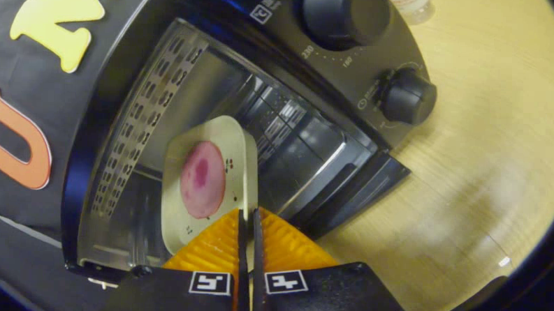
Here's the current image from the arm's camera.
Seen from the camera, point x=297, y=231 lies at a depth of 4.4 in.
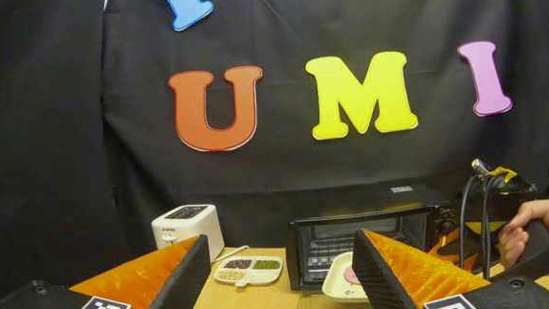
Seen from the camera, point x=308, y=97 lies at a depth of 37.4 in.
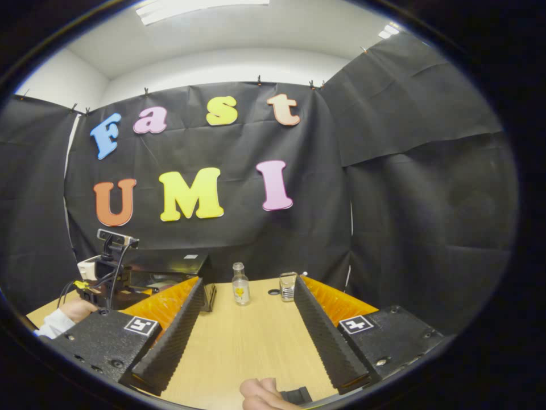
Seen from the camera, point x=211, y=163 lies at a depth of 37.5 in.
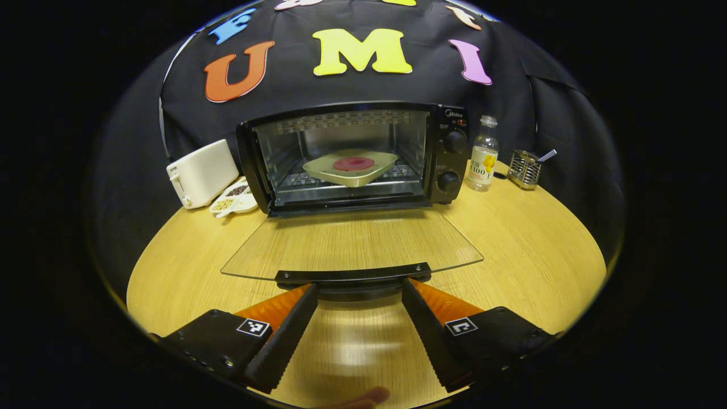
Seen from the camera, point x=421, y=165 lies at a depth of 10.5 in.
